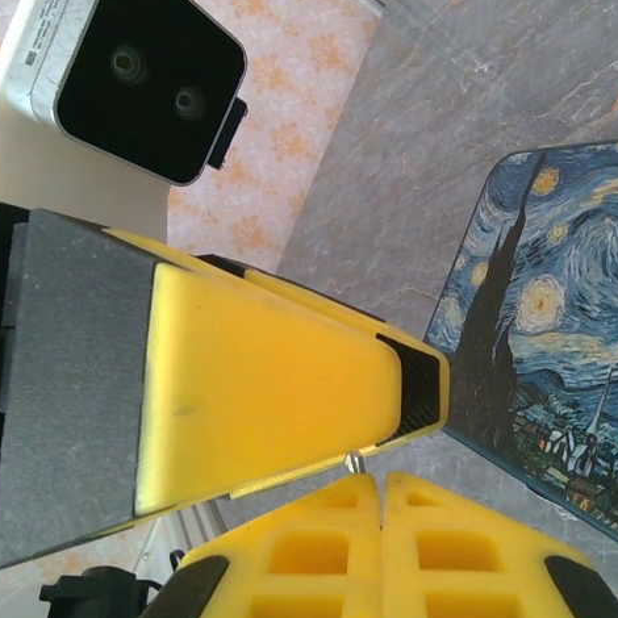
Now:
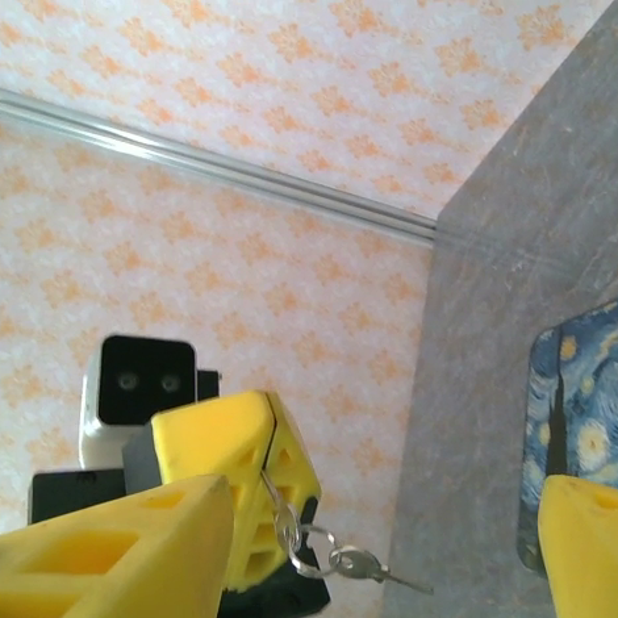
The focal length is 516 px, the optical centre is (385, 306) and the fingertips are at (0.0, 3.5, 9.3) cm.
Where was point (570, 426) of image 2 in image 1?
[516, 275]
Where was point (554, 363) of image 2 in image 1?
[519, 195]
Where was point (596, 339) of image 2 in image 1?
[590, 182]
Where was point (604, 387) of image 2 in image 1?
[580, 242]
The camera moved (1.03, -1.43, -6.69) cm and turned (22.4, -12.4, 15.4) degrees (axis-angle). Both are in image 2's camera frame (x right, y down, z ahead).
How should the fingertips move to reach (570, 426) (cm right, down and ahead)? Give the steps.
Same point in image 1: (516, 275)
Lens distortion: small
With the camera's turn undone = (516, 275) rotated by (-22.4, 12.4, -15.4) degrees = (667, 432)
Parallax in x = 667 - 570 = 97 px
Pixels from centre = 667 - 385 = 282 px
Depth = (focal length × move right - pixels from centre × move ahead) / parallax = (516 × 1.03 - 282 × (-6.69)) / 97 = (531.48 - (-1886.58)) / 97 = 2418.06 / 97 = 24.9 cm
Right of the camera = (x - centre x) × depth / focal length = (570 - 385) × 24.9 / 516 = 8.9 cm
Down from the camera = (y - centre y) × depth / focal length = (426 - 306) × 24.9 / 516 = 5.8 cm
From the fingertips = (right, down, depth) - fingertips = (8.9, 5.8, 24.9) - (0.0, 3.5, 9.3) = (8.9, 2.3, 15.6) cm
Between the fingers? no
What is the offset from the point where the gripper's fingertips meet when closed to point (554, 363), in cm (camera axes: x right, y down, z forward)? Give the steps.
Same point in image 1: (519, 195)
Lens distortion: small
With the camera's turn undone = (519, 195) rotated by (-22.4, 12.4, -15.4) degrees = (633, 347)
Parallax in x = 633 - 554 = 79 px
Pixels from centre = 633 - 385 = 248 px
Depth = (focal length × move right - pixels from centre × move ahead) / parallax = (516 × 1.03 - 248 × (-6.69)) / 79 = (531.48 - (-1659.12)) / 79 = 2190.6 / 79 = 27.7 cm
Right of the camera = (x - centre x) × depth / focal length = (554 - 385) × 27.7 / 516 = 9.1 cm
Down from the camera = (y - centre y) × depth / focal length = (363 - 306) × 27.7 / 516 = 3.1 cm
From the fingertips = (right, down, depth) - fingertips = (9.1, 3.1, 27.7) - (0.0, 3.5, 9.3) = (9.1, -0.4, 18.4) cm
Between the fingers? no
